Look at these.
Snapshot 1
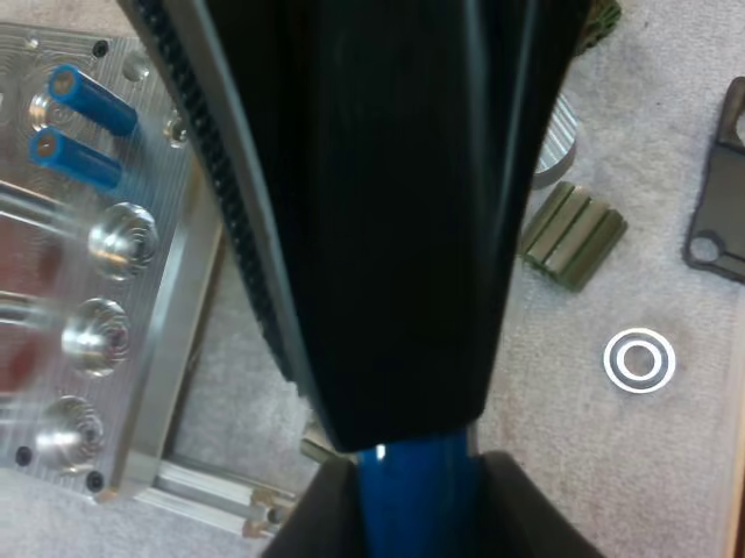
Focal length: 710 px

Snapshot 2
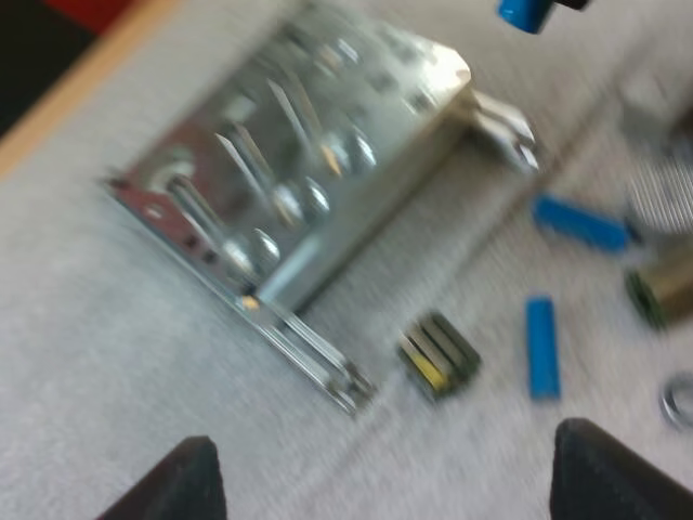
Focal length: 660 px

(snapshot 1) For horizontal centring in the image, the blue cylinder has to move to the right.
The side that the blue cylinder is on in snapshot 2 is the right.
